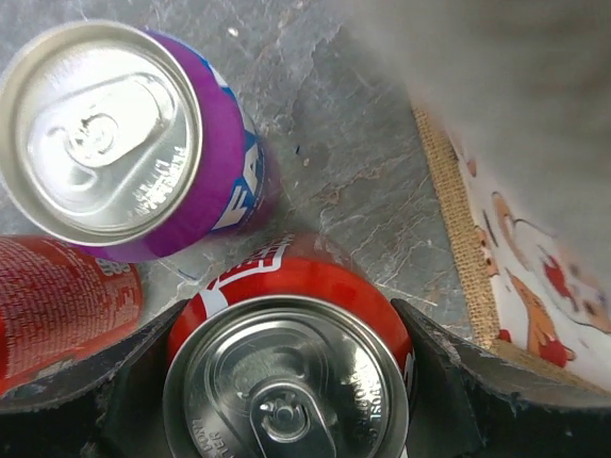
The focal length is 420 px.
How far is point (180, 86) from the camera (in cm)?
10.0
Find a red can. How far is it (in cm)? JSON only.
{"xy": [37, 306], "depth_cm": 13.8}
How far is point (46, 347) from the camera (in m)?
0.140
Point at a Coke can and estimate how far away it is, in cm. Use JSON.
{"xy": [290, 377], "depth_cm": 9.0}
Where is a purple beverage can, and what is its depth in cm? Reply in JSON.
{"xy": [129, 149], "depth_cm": 10.1}
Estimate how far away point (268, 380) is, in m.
0.089
